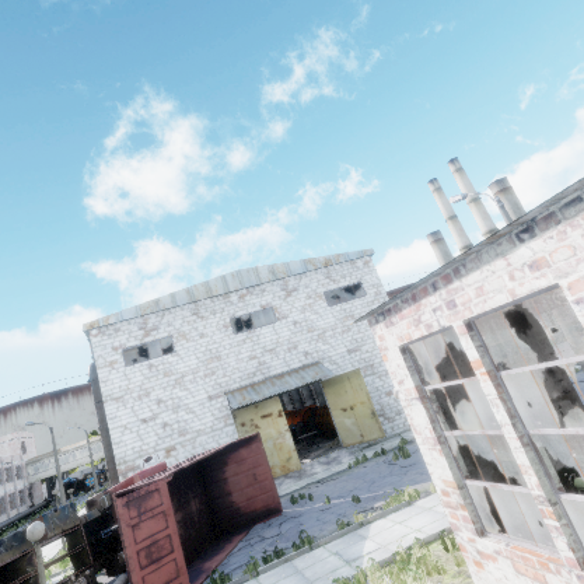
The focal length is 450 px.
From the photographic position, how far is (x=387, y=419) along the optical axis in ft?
92.4

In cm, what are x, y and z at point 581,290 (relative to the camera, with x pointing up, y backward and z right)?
(4, -476, 291)

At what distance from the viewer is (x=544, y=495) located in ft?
20.1

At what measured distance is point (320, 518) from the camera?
16185 millimetres

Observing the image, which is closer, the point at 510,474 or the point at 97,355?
the point at 510,474

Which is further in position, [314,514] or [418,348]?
[314,514]

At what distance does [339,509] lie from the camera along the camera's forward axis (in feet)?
54.3

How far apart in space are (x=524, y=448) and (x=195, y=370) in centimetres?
2178

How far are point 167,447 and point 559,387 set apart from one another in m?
20.3

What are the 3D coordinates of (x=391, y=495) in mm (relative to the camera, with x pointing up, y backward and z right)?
(-6690, -15913, 3229)

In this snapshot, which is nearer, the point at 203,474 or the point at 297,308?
the point at 203,474

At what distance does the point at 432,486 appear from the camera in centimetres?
1485

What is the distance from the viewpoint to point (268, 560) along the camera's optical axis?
13.3m

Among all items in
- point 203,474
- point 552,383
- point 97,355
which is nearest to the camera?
point 552,383

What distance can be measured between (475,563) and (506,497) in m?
1.23

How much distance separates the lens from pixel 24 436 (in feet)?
242

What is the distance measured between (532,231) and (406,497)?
11803mm

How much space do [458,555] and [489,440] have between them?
8.65 ft

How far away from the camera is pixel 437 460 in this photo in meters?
8.24

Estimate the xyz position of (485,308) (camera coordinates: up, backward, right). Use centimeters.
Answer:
(-20, -609, 250)

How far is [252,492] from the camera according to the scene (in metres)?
18.5

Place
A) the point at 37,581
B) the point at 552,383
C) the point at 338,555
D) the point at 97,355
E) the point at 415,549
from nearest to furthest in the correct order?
the point at 552,383, the point at 415,549, the point at 338,555, the point at 37,581, the point at 97,355

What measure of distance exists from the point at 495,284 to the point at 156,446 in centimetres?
2267
